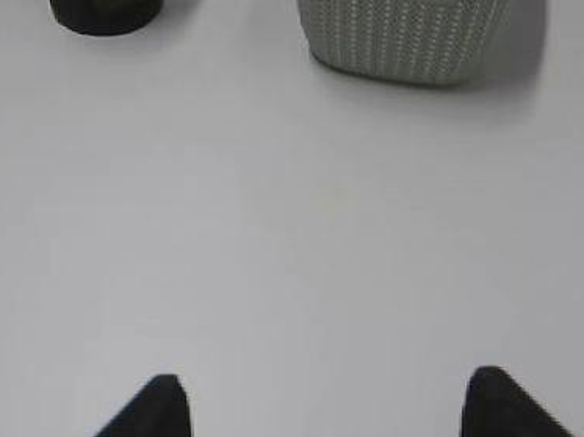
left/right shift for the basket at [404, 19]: right 5.2 centimetres
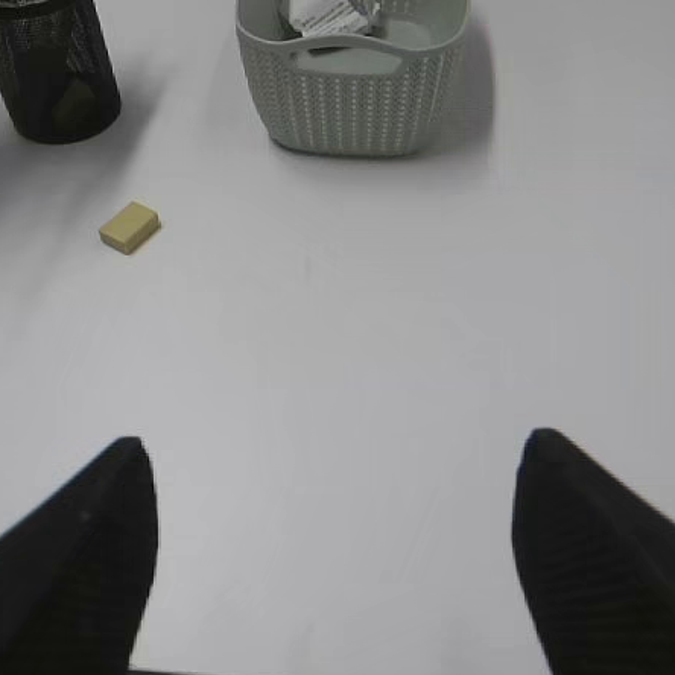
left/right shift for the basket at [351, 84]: right 1.5 centimetres
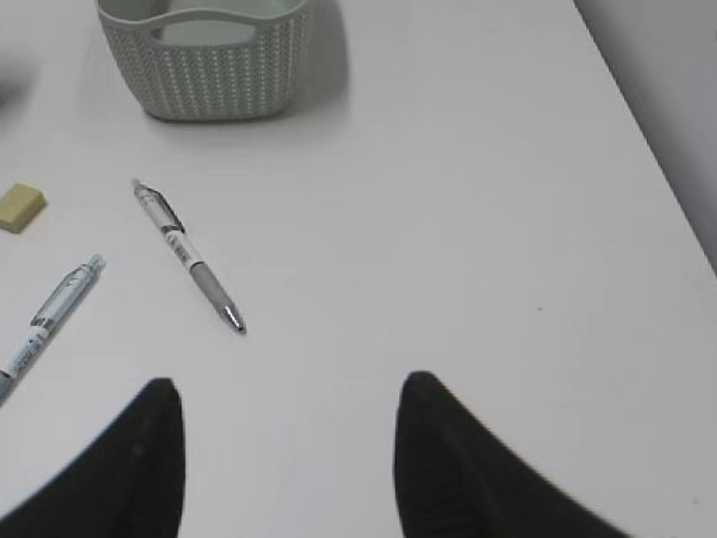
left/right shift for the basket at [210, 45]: left 4.7 centimetres
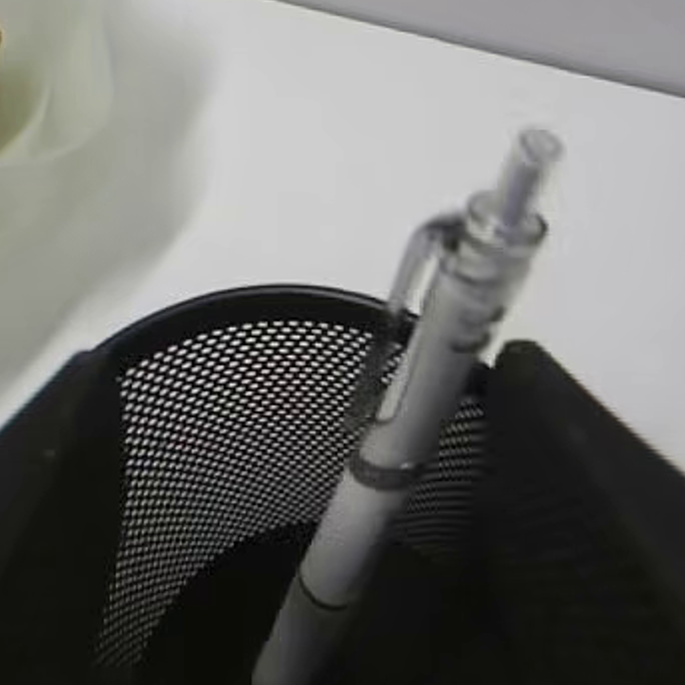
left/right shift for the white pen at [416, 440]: right 1.5 centimetres
